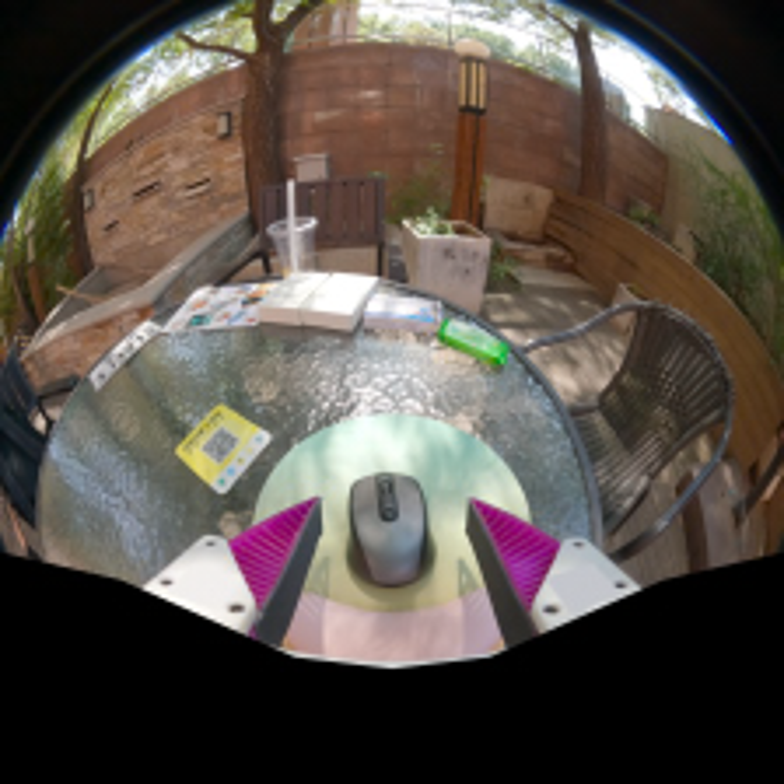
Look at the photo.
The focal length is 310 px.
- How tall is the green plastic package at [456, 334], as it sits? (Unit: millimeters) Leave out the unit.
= 17
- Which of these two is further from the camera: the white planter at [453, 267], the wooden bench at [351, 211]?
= white planter
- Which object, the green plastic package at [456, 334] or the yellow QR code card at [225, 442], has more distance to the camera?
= green plastic package
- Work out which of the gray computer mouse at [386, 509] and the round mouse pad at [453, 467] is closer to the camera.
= gray computer mouse
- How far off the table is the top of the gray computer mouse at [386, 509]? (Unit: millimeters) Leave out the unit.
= 42
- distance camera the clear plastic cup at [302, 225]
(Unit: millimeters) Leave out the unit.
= 454
